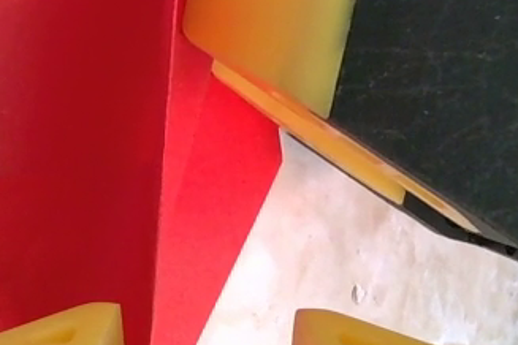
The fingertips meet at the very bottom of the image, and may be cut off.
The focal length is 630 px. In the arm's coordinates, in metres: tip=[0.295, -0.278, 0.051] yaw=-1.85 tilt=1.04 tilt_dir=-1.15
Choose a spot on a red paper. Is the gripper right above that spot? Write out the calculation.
Red paper: at (86, 87)
Where the gripper would land: (57, 307)
Offset right in the picture ≈ 0.006 m
Offset up in the picture ≈ 0.042 m
Picture right, in the arm's axes = (cos(yaw), sin(yaw)) = (cos(-1.85), sin(-1.85)) = (-0.276, -0.961)
Picture up, in the arm's axes = (-sin(yaw), cos(yaw)) = (0.961, -0.276)
Move = offset right · picture right + offset up · picture up = 0.006 · (-0.276, -0.961) + 0.042 · (0.961, -0.276) = (0.039, -0.017) m
Target = tip + move = (0.295, -0.278) + (0.039, -0.017) = (0.334, -0.295) m
Distance to move = √(0.039² + (-0.017)²) = 0.043 m
Lined up (within 0.02 m)? 0.043 ≥ 0.02, so no
